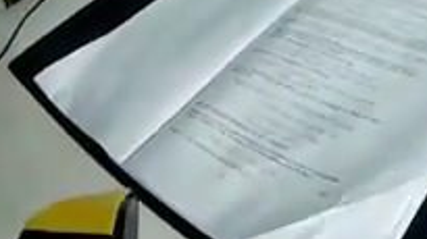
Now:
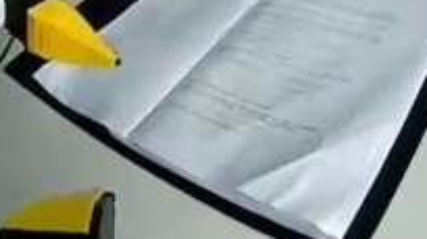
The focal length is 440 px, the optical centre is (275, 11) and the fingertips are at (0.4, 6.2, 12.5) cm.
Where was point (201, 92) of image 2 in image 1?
[208, 120]
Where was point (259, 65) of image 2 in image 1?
[277, 93]
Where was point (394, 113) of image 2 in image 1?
[426, 166]
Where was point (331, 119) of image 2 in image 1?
[354, 168]
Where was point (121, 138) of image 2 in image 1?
[119, 162]
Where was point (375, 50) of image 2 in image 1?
[410, 86]
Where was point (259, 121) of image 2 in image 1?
[271, 162]
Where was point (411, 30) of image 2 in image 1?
out of view
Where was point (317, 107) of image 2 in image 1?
[339, 151]
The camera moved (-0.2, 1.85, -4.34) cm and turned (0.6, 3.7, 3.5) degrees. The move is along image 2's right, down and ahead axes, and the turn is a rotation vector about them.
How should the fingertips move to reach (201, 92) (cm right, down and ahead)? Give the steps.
In image 1: (208, 120)
Lens distortion: small
Without the rotation = (208, 120) rotated by (-0.6, -3.7, -3.5) degrees = (185, 131)
Parallax in y = 131 - 92 = 39 px
Pixels from centre = 131 - 11 = 120 px
Depth = (focal length * move down - pixels from centre * move ahead) / parallax = (440 * 1.85 - 120 * (-4.34)) / 39 = (814 - (-520.8)) / 39 = 1334.8 / 39 = 34.2 cm
Right of the camera ≈ -6.0 cm
Down from the camera ≈ 6.5 cm
Offset = (right, down, depth) - fingertips = (-6.0, 6.5, 34.2) - (0.4, 6.2, 12.5) = (-6.4, 0.3, 21.7) cm
If I closed now, would that point be between the fingertips? no
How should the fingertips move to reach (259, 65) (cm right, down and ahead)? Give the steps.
In image 1: (277, 93)
Lens distortion: small
Without the rotation = (277, 93) rotated by (-0.6, -3.7, -3.5) degrees = (254, 98)
Parallax in y = 98 - 65 = 33 px
Pixels from centre = 98 - 11 = 87 px
Depth = (focal length * move down - pixels from centre * move ahead) / parallax = (440 * 1.85 - 87 * (-4.34)) / 33 = (814 - (-377.58)) / 33 = 1191.58 / 33 = 36.1 cm
Right of the camera = (x - centre x) * depth / focal length = (259 - 275) * 36.1 / 440 = -1.3 cm
Down from the camera = (y - centre y) * depth / focal length = (65 - 11) * 36.1 / 440 = 4.4 cm
Offset = (right, down, depth) - fingertips = (-1.3, 4.4, 36.1) - (0.4, 6.2, 12.5) = (-1.7, -1.8, 23.6) cm
If I closed now, would that point be between the fingertips? no
